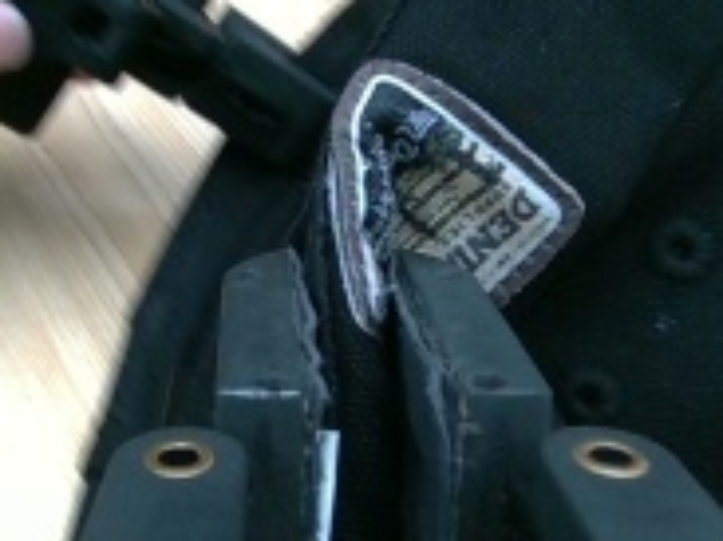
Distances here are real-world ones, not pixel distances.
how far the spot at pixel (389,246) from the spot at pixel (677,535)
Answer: The distance of the spot at pixel (389,246) from the spot at pixel (677,535) is about 0.062 m.
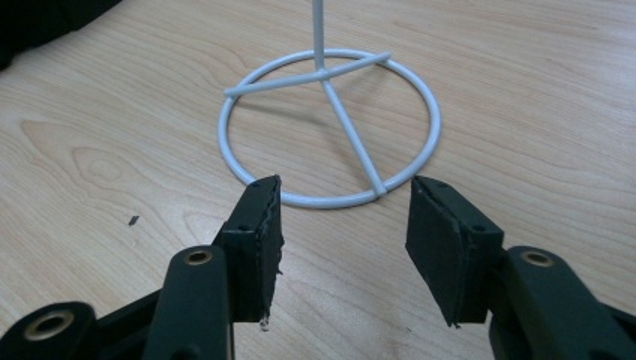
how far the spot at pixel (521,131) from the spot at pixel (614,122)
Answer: The distance of the spot at pixel (521,131) from the spot at pixel (614,122) is about 0.055 m.
